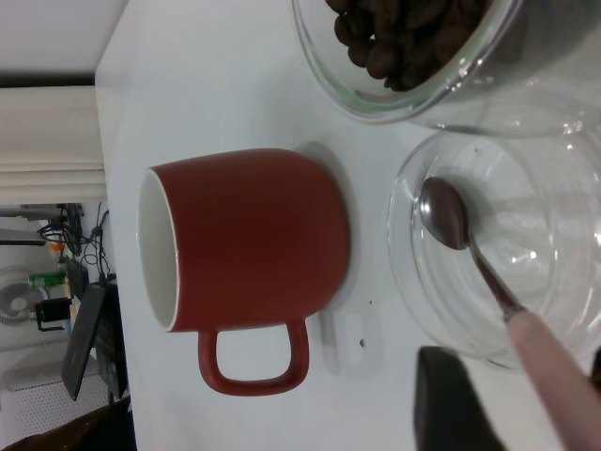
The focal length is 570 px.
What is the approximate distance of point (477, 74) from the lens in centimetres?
10.7

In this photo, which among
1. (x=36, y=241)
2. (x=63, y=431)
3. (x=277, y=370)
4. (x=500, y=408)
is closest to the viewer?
(x=500, y=408)

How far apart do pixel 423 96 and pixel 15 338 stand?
9.467ft

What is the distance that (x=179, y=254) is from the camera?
240 mm

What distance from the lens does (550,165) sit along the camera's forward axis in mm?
180

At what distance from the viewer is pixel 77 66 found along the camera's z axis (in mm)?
836

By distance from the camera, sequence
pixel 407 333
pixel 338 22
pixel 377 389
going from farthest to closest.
pixel 377 389 → pixel 407 333 → pixel 338 22

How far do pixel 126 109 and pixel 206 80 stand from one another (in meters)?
0.294

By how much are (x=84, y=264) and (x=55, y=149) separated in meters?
0.988

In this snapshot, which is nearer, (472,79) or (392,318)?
(472,79)

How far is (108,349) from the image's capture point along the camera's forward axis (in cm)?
136.2

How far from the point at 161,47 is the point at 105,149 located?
35.3 cm

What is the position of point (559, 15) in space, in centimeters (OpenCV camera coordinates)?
(5.1, -4.2, 11.1)

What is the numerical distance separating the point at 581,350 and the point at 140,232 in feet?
0.709

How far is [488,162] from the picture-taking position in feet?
0.663

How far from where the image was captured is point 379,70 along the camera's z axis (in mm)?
135

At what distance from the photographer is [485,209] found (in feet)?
0.672

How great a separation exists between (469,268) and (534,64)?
10.6 centimetres

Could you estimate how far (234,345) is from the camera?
45.1 centimetres

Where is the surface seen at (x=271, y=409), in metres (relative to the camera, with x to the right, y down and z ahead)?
(-0.017, 0.124, 0.400)

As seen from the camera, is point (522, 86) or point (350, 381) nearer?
point (522, 86)

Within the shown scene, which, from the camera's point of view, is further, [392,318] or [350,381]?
[350,381]

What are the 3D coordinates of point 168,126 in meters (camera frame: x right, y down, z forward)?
(-0.122, -0.100, 0.547)
